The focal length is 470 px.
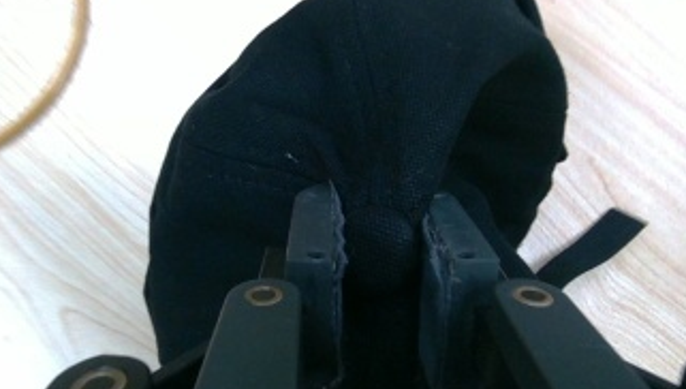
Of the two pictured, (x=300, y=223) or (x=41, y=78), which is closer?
(x=300, y=223)

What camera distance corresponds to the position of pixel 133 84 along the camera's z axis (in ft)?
0.74

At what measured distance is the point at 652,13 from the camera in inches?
9.82

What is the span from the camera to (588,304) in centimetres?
22.4

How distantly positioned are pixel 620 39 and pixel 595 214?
96 mm

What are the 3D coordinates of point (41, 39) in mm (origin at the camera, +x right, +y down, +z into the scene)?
(-149, -77, 224)

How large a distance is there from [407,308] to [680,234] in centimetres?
20.2

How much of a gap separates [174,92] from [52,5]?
0.255 ft

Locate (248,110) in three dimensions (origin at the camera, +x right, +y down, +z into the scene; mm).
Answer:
(-24, -22, 119)

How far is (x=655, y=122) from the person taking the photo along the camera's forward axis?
0.24 m

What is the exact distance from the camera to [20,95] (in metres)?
0.22

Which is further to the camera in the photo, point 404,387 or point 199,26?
point 199,26

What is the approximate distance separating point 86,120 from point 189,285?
0.13 m

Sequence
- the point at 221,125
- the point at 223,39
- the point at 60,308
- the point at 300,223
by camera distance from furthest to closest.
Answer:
the point at 223,39
the point at 60,308
the point at 221,125
the point at 300,223

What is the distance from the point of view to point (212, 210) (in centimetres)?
12.3

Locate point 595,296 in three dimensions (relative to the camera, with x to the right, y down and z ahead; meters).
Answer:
(0.121, 0.049, 0.224)

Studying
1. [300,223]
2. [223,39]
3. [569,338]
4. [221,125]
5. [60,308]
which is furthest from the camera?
[223,39]

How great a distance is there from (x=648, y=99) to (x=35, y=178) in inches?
12.07

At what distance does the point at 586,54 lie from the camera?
243 millimetres

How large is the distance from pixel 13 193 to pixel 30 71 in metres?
0.06

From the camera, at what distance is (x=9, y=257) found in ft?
0.68

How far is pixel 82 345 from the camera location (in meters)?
0.20

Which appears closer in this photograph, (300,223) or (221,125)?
(300,223)
